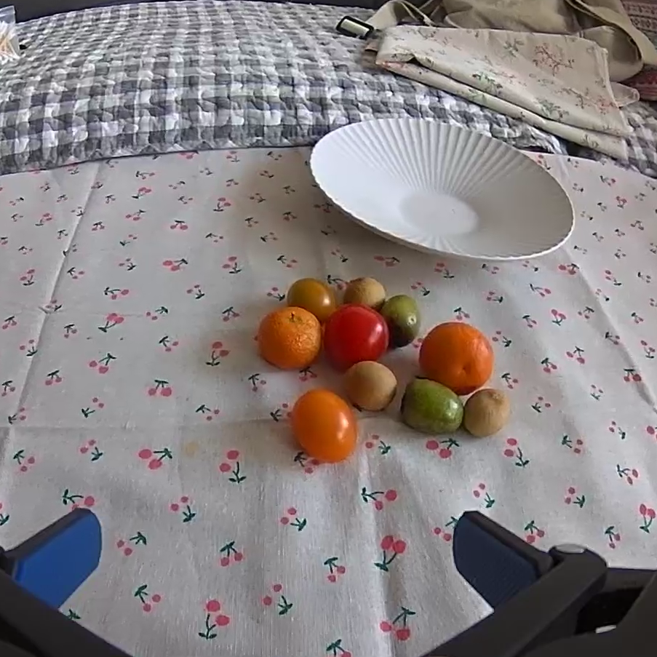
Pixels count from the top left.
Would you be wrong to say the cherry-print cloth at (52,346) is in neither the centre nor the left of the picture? yes
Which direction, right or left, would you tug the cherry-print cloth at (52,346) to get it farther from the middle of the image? left
